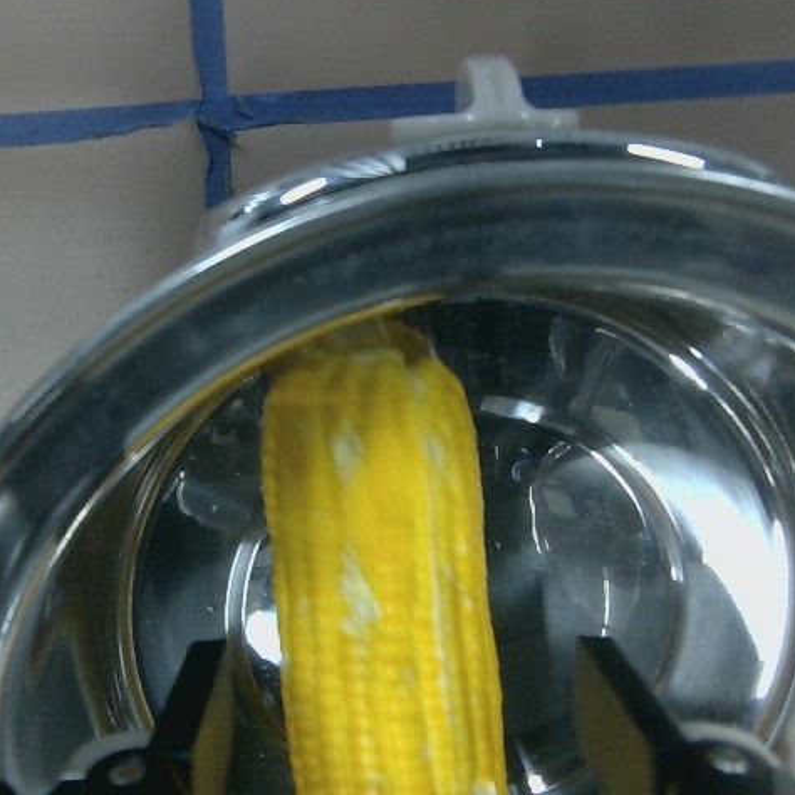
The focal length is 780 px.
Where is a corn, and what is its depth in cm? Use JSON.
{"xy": [373, 493], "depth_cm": 16.0}
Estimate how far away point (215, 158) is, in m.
0.24
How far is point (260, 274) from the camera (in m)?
0.12
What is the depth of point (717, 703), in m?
0.22
